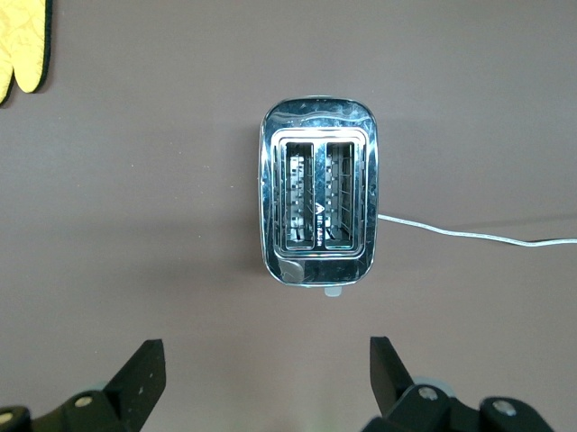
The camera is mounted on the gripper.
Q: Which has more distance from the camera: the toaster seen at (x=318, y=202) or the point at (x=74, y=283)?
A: the point at (x=74, y=283)
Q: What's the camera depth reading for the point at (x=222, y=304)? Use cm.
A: 66.1 cm
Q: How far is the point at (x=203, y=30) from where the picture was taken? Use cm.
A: 59.3 cm
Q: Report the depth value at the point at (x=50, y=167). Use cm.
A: 62.0 cm
